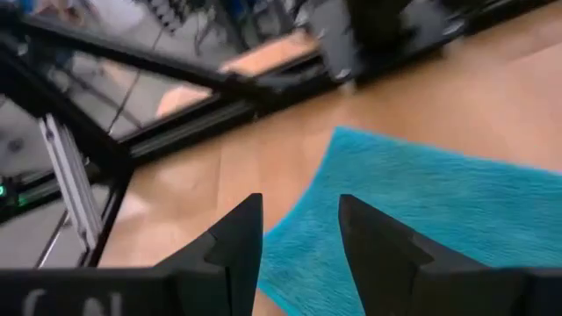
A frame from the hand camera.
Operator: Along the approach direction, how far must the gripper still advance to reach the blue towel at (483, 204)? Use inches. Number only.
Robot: 2.5
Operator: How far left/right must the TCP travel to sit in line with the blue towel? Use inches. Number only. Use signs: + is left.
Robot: -4.6
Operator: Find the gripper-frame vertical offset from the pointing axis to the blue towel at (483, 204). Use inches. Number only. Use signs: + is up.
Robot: -1.4
